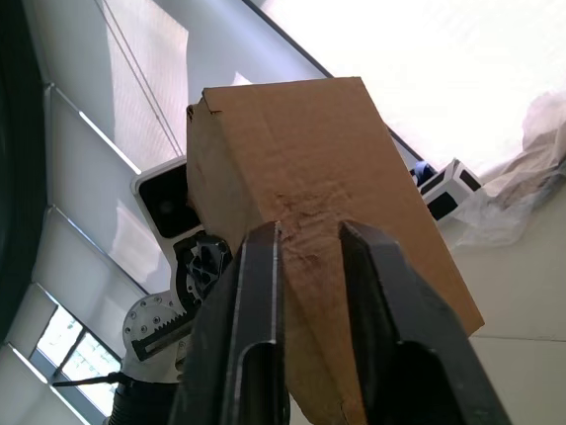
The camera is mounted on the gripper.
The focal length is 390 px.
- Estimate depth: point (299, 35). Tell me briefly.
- About 1117 mm from the camera.
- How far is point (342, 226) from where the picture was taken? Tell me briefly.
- Roughly 100 mm from the viewpoint.
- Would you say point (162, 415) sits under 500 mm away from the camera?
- yes
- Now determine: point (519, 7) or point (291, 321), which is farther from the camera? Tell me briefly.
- Point (519, 7), by depth.
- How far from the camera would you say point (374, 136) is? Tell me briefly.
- Maybe 139 mm.
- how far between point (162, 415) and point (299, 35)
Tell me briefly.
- Straight line: 1065 mm.
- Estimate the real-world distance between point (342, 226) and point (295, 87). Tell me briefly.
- Roughly 59 mm.
